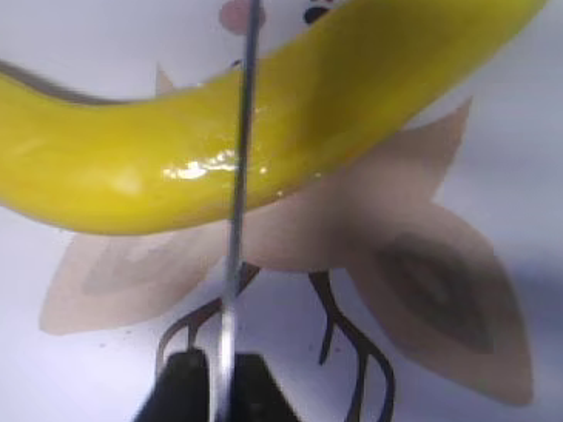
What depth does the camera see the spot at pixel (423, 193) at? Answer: It's 22 centimetres away.
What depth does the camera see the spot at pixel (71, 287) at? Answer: It's 22 centimetres away.
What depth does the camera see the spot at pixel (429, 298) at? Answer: It's 22 centimetres away.
